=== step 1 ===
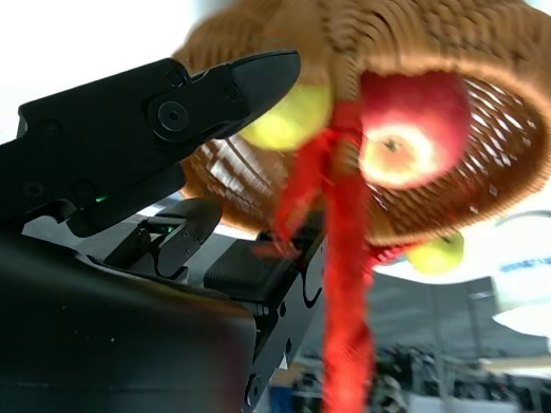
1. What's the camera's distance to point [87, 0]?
Its depth is about 8.9 in.
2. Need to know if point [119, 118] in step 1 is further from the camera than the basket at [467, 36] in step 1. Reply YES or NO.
NO
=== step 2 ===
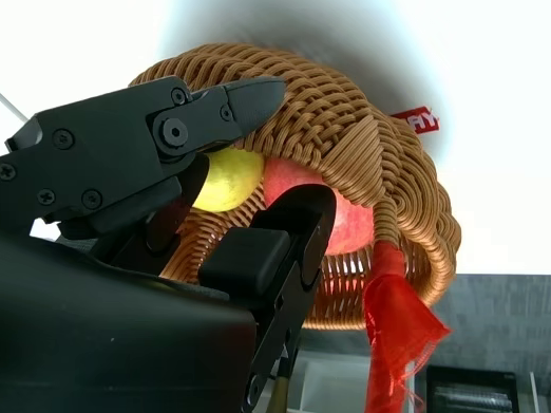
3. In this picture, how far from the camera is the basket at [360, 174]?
The basket at [360, 174] sits about 6.3 in away.
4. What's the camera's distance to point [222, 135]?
Somewhere near 4.1 in.
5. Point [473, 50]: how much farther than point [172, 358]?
Around 5.5 in, I think.
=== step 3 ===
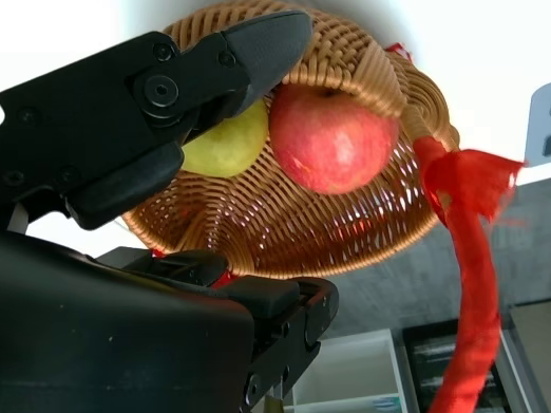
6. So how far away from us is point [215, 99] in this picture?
Around 3.7 in.
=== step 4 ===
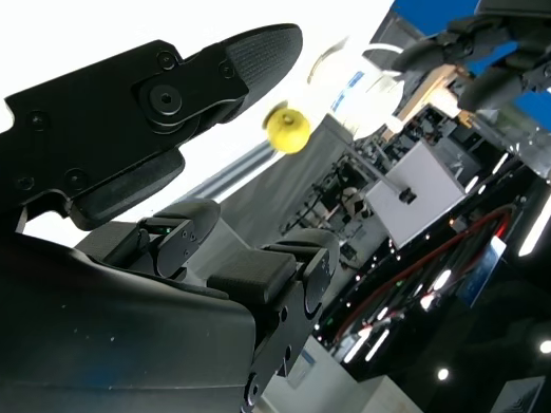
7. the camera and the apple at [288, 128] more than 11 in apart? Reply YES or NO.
YES
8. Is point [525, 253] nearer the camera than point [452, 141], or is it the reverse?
Point [525, 253], by the look of it.
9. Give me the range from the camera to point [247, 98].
I'd say 3.8 in.
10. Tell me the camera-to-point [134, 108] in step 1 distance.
Roughly 3.2 in.
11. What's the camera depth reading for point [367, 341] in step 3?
Depth: 131.8 in.
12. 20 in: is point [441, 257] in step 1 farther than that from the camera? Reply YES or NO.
NO
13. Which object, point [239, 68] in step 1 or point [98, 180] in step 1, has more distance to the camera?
Point [239, 68] in step 1 is the farther one.
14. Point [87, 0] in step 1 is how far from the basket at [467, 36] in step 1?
Best guess: 7.9 in.
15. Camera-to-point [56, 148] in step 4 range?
Estimated at 2.8 in.
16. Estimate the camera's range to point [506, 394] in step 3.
109.0 in.
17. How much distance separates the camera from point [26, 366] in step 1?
Around 2.0 in.
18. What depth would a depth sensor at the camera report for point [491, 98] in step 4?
Estimated at 10.6 in.
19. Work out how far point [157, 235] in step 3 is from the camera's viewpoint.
Approximately 10.4 in.
